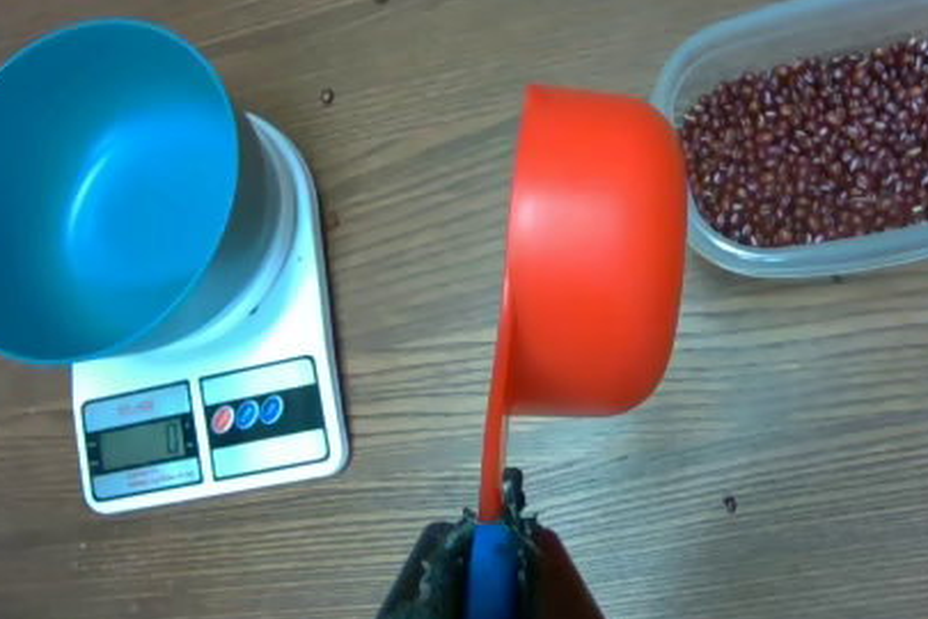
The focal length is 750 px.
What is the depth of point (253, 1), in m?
0.471
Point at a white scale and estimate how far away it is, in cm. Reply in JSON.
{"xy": [209, 411], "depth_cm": 39.6}
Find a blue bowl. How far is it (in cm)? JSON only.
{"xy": [88, 166], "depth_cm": 41.2}
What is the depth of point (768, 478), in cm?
35.2
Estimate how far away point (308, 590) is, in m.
0.385
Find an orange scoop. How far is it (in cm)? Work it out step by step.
Pixel: (612, 372)
Endpoints: (503, 303), (676, 322)
Span in the image = √((676 − 503)² + (322 − 303)²) = 174 px
True span ≈ 2.8 cm
Depth = focal length × true span ÷ span in the image = 750 × 2.8 ÷ 174 = 12.1 cm
